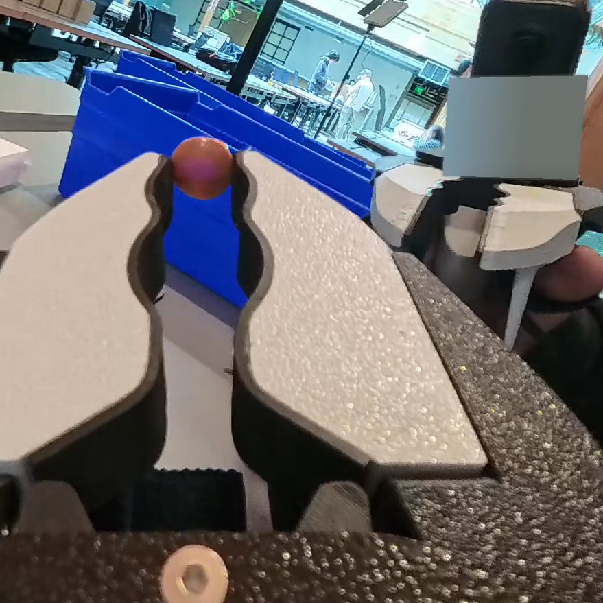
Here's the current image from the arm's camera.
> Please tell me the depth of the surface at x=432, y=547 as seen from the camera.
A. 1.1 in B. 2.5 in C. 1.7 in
B
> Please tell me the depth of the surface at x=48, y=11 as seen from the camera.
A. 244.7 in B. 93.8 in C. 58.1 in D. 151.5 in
B
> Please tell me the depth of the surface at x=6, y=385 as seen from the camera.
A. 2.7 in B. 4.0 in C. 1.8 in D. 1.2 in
A
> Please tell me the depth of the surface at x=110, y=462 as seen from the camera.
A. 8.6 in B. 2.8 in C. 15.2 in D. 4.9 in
B
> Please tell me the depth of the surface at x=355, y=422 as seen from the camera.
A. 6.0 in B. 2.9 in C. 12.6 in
B
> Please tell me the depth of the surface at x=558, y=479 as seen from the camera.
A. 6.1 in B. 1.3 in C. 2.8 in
C
